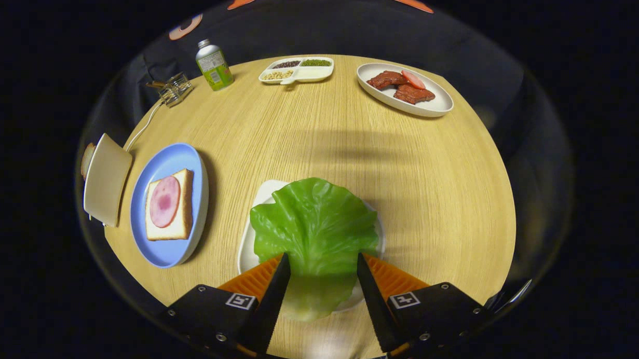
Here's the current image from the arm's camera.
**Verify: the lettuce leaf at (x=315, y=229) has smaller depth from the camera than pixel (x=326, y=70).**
Yes

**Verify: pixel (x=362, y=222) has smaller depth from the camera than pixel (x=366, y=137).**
Yes

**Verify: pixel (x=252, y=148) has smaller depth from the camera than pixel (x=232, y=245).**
No

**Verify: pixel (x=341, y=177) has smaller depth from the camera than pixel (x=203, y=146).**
Yes

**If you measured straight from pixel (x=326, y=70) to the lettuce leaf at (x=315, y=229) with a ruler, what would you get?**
34.8 cm

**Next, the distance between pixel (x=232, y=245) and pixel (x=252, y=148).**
14.8 cm

